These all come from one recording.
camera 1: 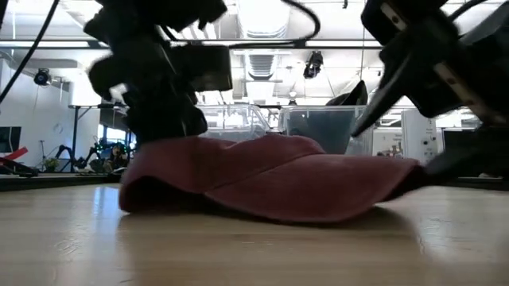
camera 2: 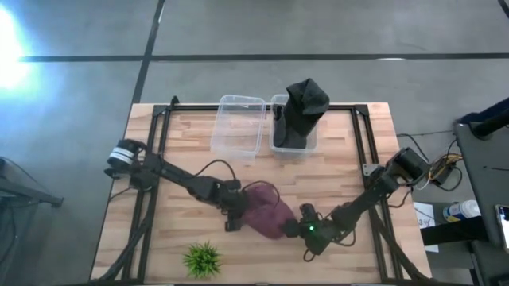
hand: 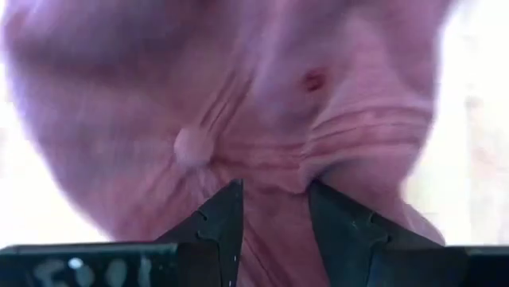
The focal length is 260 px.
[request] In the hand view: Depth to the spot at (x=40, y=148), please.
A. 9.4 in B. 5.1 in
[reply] B. 5.1 in
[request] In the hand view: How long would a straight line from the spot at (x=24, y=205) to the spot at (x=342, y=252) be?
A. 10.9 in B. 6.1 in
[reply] B. 6.1 in
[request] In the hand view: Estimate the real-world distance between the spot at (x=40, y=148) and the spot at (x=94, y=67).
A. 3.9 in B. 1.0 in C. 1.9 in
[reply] C. 1.9 in
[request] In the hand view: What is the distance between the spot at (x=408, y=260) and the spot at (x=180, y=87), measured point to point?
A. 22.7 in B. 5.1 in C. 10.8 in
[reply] B. 5.1 in
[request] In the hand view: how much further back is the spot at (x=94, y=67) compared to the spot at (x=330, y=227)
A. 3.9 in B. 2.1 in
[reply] B. 2.1 in
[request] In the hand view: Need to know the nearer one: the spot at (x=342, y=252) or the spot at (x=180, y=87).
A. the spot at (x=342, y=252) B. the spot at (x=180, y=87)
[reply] A. the spot at (x=342, y=252)
